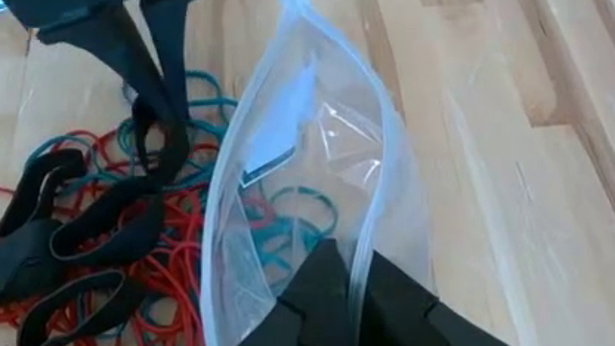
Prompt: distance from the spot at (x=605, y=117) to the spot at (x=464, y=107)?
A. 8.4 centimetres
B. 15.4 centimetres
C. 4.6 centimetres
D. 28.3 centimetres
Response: A. 8.4 centimetres

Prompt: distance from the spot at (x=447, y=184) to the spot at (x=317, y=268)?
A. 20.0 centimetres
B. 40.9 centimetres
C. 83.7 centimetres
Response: A. 20.0 centimetres

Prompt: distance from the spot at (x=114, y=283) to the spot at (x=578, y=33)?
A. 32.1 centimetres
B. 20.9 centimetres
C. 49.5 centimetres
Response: A. 32.1 centimetres

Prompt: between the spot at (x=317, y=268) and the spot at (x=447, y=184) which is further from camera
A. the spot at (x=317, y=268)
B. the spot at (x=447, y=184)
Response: B. the spot at (x=447, y=184)

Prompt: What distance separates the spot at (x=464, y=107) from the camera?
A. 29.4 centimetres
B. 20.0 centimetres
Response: A. 29.4 centimetres

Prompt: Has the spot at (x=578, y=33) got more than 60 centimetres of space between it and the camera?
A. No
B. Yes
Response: A. No

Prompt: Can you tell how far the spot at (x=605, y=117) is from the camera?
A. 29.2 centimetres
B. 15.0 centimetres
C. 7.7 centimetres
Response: A. 29.2 centimetres

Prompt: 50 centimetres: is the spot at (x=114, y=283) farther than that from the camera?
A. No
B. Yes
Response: A. No

